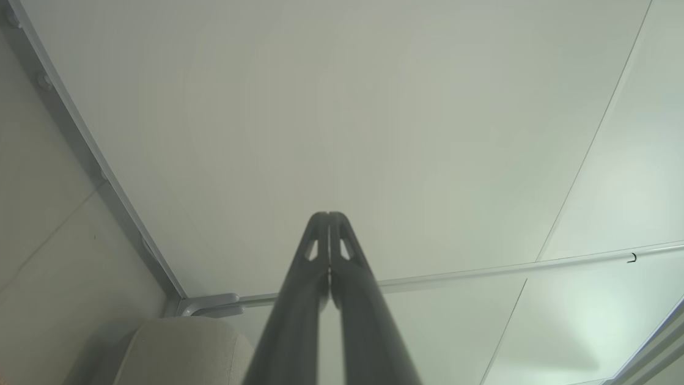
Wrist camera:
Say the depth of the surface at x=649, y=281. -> 96.9 cm
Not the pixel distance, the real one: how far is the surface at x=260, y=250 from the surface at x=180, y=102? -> 42.8 cm
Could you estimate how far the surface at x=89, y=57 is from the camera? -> 46.8 cm
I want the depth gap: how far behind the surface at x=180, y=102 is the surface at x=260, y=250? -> 26.8 cm
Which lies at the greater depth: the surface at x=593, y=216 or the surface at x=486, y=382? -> the surface at x=486, y=382
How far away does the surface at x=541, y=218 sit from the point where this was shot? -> 78.4 cm
